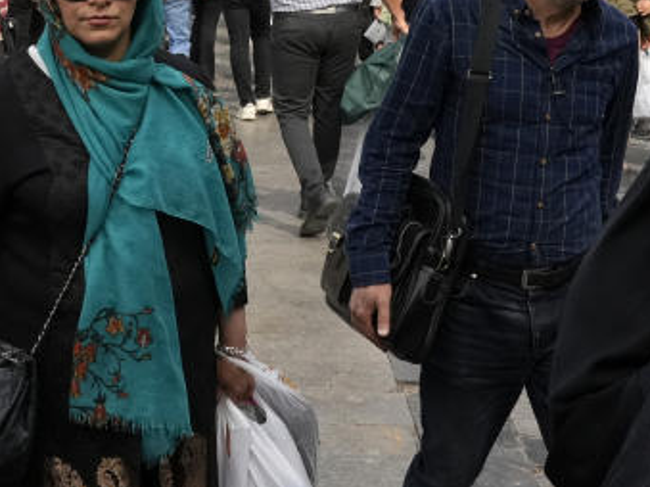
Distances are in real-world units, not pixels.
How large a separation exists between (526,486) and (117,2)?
2937 mm

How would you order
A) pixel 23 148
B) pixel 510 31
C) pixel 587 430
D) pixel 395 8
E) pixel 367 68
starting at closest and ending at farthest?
pixel 587 430
pixel 23 148
pixel 510 31
pixel 367 68
pixel 395 8

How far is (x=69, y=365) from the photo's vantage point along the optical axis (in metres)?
3.50

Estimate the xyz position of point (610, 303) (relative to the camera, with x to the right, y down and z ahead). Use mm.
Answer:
(343, 73, 2318)

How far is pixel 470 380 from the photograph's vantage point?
439 centimetres

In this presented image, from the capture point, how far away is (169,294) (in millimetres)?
3557

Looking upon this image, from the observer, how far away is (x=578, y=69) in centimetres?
431

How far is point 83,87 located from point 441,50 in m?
1.03

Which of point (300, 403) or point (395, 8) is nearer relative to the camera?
point (300, 403)

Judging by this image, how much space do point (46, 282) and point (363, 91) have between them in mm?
3701

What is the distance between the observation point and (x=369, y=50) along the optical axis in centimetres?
1413

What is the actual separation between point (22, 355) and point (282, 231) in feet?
21.4

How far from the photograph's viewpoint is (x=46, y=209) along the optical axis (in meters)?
3.48

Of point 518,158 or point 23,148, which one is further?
point 518,158

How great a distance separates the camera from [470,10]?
14.1 feet

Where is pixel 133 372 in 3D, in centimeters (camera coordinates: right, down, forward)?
(-35, 24, 349)

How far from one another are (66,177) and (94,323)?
0.27m

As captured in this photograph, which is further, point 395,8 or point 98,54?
point 395,8

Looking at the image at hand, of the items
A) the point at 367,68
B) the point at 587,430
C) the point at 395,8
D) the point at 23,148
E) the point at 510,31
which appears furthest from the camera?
the point at 395,8

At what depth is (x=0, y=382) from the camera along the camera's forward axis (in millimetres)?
3428

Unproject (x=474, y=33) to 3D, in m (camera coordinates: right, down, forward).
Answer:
(0.33, -0.46, 4.29)

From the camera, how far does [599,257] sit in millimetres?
2351

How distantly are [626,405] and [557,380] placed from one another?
17 centimetres
